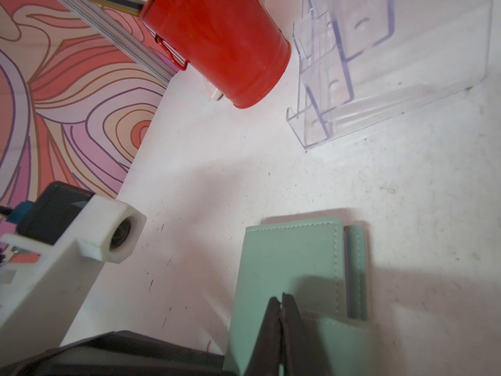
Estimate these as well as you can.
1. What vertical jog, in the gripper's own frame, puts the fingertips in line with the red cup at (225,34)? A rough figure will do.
Up: 12 cm
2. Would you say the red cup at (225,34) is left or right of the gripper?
Left
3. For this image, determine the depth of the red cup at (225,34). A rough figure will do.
18 cm
